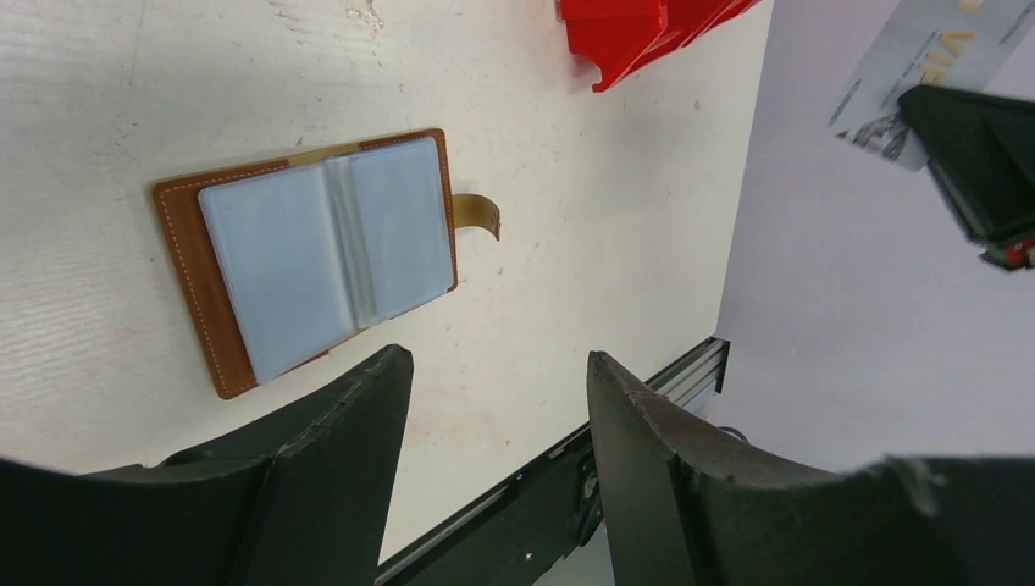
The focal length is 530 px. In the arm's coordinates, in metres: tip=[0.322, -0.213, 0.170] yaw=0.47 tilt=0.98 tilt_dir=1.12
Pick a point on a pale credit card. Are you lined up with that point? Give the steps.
Pale credit card: pixel (946, 42)
Spot straight below the gripper: (259, 261)
Gap right in the image: about 0.246 m
Gap up in the image: about 0.095 m
Image right, in the arm's axes = (cos(yaw), sin(yaw)) = (cos(0.47), sin(0.47)) = (0.892, 0.453)
Image up, in the arm's axes = (-sin(yaw), cos(yaw)) = (-0.453, 0.892)
Move = gap right * image right + gap up * image up = 0.246 * (0.892, 0.453) + 0.095 * (-0.453, 0.892) = (0.176, 0.196) m
Goal = tip + move = (0.322, -0.213) + (0.176, 0.196) = (0.498, -0.017) m
Length of the move = sqrt(0.176^2 + 0.196^2) = 0.263 m
Lined up (within 0.02 m)? 0.263 >= 0.02, so no
